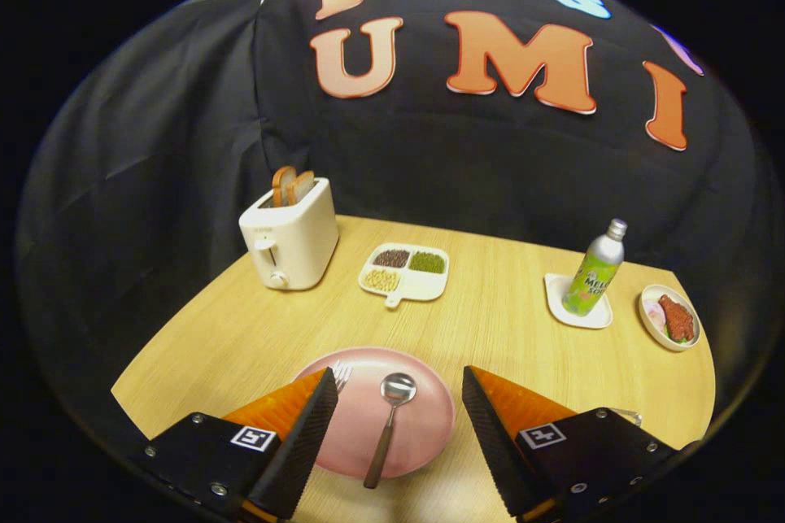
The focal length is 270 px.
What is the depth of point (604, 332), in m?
0.363
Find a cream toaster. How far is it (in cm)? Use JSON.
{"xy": [290, 241], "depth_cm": 39.3}
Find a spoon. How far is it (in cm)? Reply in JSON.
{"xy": [387, 424], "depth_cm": 25.8}
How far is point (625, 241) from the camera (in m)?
0.577
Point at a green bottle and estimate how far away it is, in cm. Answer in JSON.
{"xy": [595, 268], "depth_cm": 34.2}
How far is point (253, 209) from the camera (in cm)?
39.9
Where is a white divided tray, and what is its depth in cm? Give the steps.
Pixel: (420, 287)
Edges: (359, 275), (447, 275)
Span in pixels = 447 − 359 = 88 px
Real span ≈ 16.6 cm
Distance = focal length × real span / span in pixels = 270 × 16.6 / 88 = 50.9 cm
